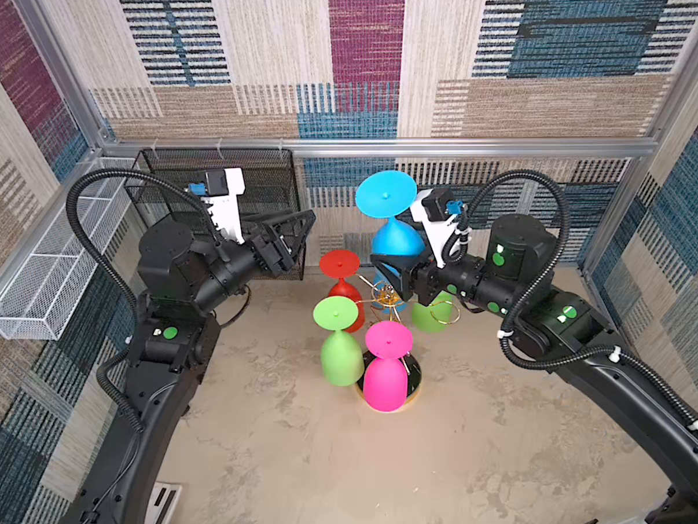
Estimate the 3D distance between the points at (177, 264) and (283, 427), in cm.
55.8
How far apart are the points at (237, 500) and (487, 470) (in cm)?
49.6
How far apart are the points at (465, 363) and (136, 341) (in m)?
0.741
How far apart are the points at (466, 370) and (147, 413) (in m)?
0.743
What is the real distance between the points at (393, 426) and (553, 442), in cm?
33.2
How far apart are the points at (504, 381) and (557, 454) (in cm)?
18.5
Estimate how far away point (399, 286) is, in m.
0.596
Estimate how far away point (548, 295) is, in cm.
52.7
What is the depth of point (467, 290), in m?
0.547
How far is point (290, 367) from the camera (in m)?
1.031
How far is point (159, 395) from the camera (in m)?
0.455
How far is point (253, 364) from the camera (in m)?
1.038
